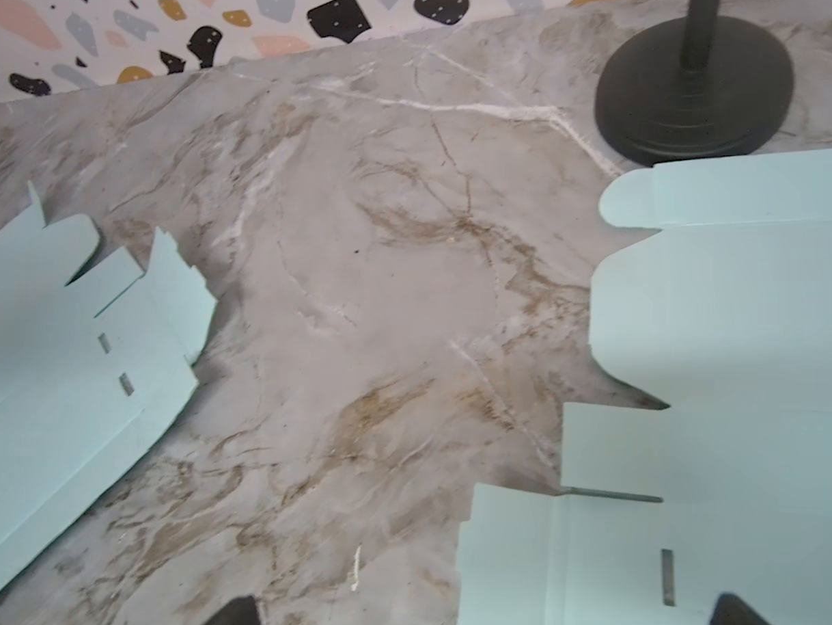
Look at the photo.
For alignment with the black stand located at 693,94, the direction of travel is right.
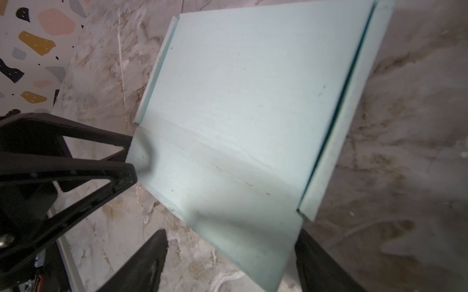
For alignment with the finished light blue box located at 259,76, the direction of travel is right.
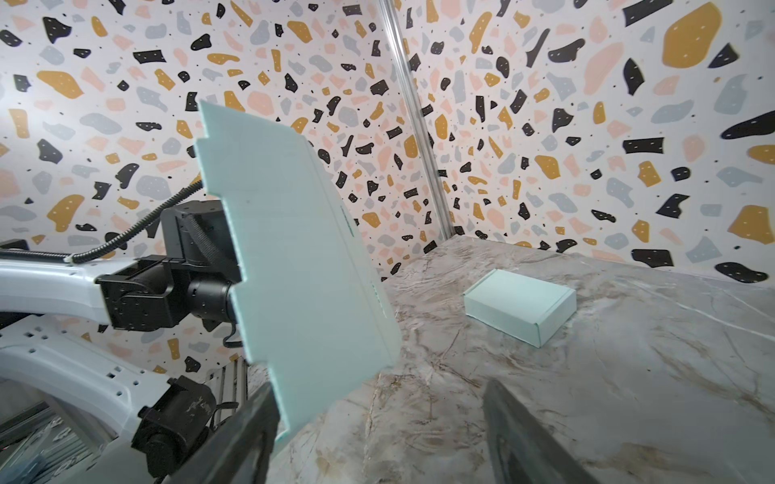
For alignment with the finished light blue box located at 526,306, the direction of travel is right.
